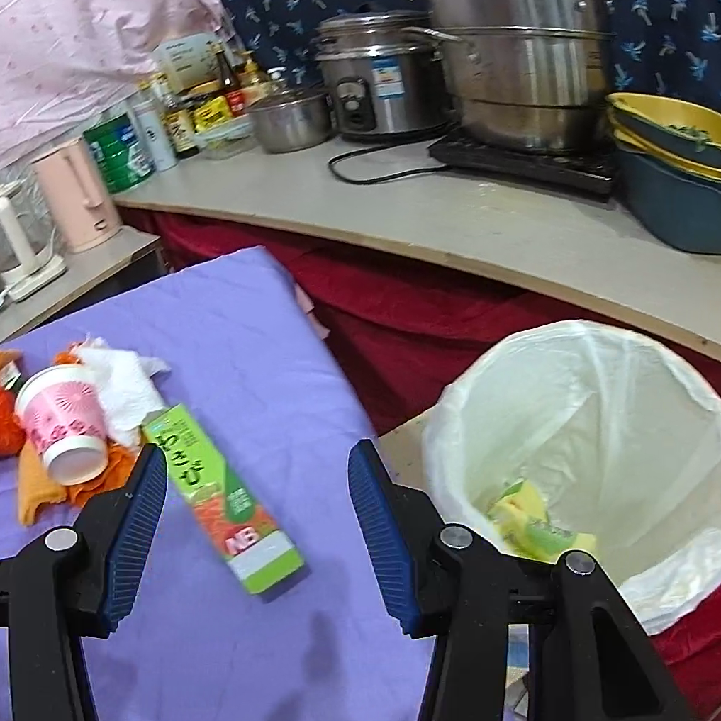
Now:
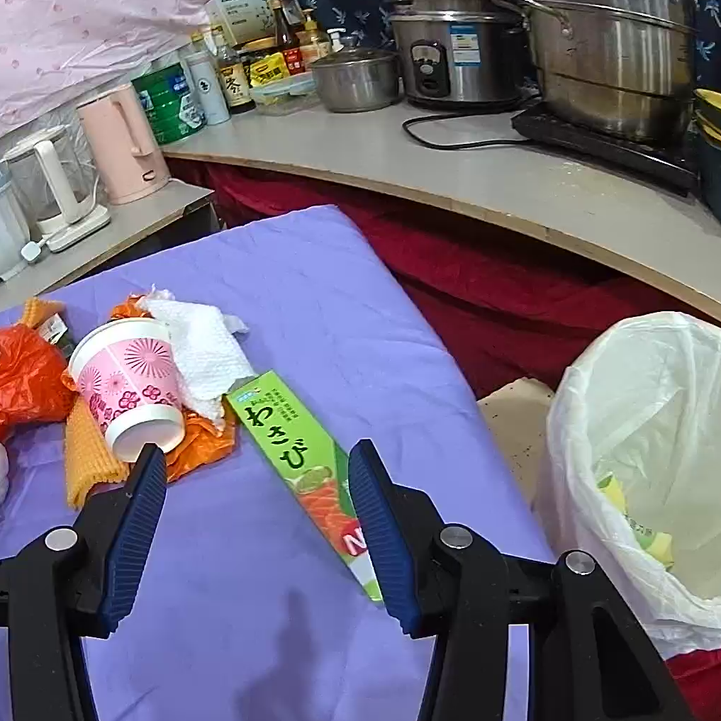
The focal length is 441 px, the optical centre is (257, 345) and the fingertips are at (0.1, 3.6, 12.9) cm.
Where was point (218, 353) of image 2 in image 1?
[134, 391]
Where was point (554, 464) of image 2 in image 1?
[427, 476]
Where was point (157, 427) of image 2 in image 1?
[81, 454]
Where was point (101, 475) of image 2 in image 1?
[43, 497]
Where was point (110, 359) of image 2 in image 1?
[45, 400]
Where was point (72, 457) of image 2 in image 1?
[23, 484]
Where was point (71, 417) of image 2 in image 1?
[23, 451]
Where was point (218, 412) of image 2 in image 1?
[134, 440]
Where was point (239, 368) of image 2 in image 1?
[151, 403]
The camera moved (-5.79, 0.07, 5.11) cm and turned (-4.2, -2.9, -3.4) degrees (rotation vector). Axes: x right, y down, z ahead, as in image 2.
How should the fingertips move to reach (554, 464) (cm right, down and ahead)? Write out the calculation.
In image 1: (427, 476)
Lens distortion: too large to triangulate
Depth by eye ≈ 21.1 cm
Right of the camera ≈ 17.6 cm
Down from the camera ≈ 7.0 cm
Offset = (right, down, depth) - fingertips = (17.6, 7.0, 21.1) - (0.1, 3.6, 12.9) = (17.5, 3.4, 8.2) cm
Would closing now pinch that exact spot? no
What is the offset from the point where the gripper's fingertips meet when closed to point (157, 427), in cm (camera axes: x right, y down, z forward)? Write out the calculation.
In image 1: (81, 454)
Lens distortion: too large to triangulate
Depth by eye ≈ 26.9 cm
Right of the camera ≈ -6.3 cm
Down from the camera ≈ 5.1 cm
Offset = (right, down, depth) - fingertips = (-6.3, 5.1, 26.9) - (0.1, 3.6, 12.9) = (-6.4, 1.5, 14.0) cm
Would closing now pinch that exact spot? no
